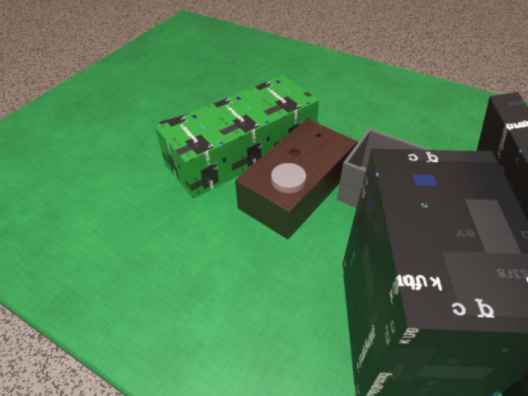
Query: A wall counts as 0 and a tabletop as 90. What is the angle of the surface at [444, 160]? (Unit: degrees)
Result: ~90°
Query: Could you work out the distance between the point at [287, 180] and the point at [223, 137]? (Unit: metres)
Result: ~0.082 m
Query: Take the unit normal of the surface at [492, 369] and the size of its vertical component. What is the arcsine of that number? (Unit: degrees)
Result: ~0°
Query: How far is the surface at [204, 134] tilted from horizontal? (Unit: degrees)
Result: ~0°
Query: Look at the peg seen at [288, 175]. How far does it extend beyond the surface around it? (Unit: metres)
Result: ~0.007 m
